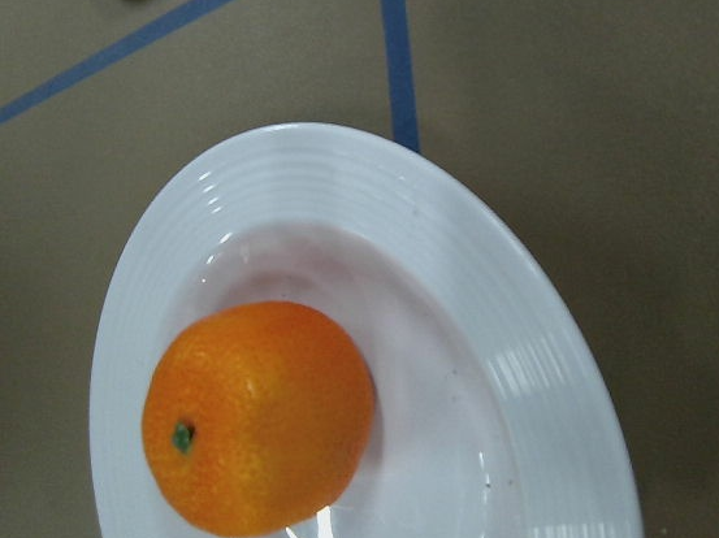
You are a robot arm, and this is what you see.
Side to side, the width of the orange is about 7.1 cm.
